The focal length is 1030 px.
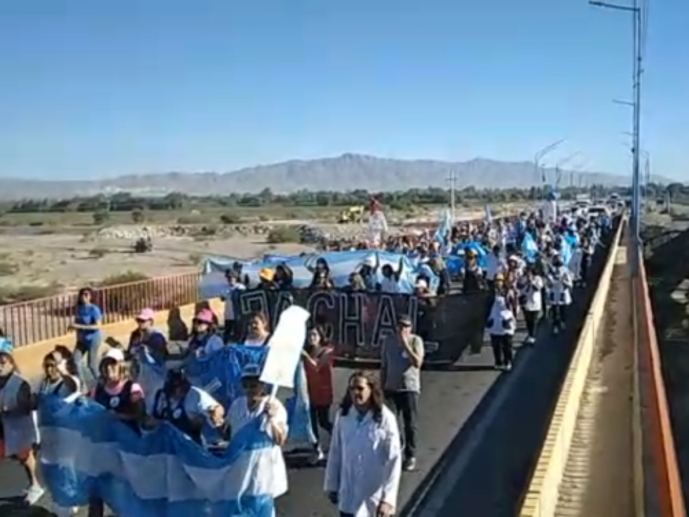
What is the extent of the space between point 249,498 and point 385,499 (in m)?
1.07

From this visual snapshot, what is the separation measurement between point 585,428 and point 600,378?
11.6 ft

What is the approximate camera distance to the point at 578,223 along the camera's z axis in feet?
155

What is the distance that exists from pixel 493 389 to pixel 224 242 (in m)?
63.9

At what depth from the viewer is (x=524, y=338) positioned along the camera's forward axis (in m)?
20.1

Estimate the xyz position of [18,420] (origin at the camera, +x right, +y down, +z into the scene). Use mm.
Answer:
(-2977, 1477, 9521)

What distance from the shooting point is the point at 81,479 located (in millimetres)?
8520

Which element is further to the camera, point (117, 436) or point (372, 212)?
point (372, 212)

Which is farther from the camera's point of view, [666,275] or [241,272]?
[666,275]

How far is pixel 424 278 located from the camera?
2038 centimetres

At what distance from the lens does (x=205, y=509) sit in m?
7.39

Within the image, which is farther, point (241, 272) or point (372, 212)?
point (372, 212)

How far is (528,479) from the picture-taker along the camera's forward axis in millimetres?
10022

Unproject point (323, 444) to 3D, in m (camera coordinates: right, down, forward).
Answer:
(-0.23, 2.11, 11.72)

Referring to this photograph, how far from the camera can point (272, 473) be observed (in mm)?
6990

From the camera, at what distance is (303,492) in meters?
9.95

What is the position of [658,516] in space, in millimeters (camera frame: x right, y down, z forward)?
(2164, 1781, 7065)

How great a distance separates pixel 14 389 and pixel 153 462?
7.64 ft

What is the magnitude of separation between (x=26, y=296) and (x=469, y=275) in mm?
23032

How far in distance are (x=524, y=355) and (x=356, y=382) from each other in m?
12.1

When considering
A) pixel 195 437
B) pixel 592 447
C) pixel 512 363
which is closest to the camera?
pixel 195 437

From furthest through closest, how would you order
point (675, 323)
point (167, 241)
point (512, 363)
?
point (167, 241)
point (675, 323)
point (512, 363)

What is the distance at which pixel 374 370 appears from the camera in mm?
16462
